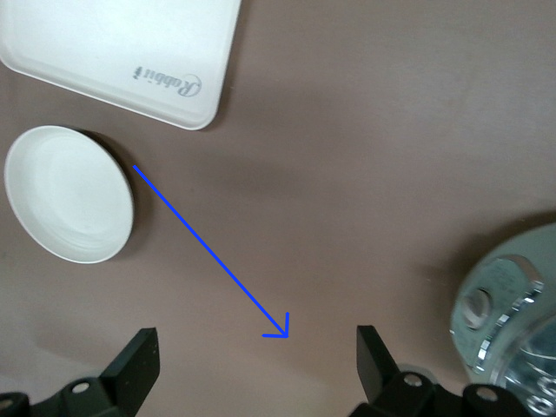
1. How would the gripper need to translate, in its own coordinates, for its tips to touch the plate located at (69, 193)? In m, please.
0.292m to the left, then 0.046m up, then 0.332m forward
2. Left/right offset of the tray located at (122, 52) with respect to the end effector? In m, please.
0.179m to the left
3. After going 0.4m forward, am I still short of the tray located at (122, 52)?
Nope
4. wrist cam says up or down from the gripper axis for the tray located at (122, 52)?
Up
